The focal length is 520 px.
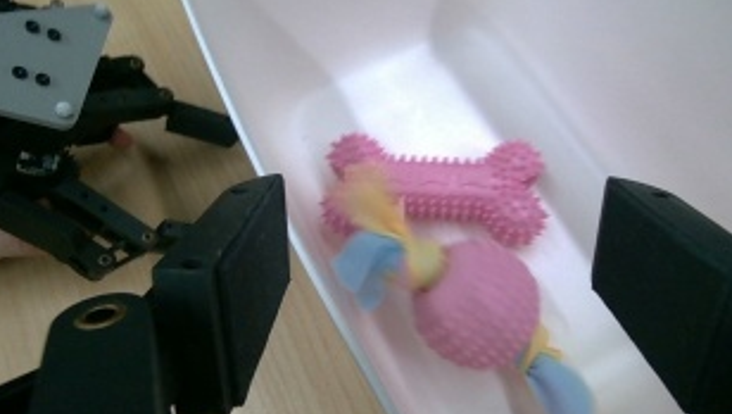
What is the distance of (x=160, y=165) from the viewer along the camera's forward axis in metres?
0.317

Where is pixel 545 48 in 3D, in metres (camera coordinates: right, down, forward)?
(0.104, -0.091, 0.288)

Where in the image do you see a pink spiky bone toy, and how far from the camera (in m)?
(438, 189), 0.261 m

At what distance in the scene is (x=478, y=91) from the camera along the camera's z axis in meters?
0.313

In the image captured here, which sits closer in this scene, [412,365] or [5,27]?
[5,27]

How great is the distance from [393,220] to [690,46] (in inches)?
5.88

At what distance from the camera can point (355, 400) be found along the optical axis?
25.8 centimetres

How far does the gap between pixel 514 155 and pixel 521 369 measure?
0.350 feet

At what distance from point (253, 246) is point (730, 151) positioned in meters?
0.215

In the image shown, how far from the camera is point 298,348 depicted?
0.269 meters

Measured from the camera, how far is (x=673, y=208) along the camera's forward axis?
3.28 inches

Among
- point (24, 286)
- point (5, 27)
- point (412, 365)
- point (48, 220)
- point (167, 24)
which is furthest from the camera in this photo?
point (167, 24)

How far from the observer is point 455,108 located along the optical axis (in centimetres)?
31.2

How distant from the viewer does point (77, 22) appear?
0.200 meters

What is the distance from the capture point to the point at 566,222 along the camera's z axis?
278 millimetres

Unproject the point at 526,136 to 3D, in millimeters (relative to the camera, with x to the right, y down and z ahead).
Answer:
(95, -41, 297)

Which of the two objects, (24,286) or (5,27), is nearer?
(5,27)

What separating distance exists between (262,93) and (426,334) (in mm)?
154

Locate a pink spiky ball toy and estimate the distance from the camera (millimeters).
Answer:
(481, 312), 218 millimeters
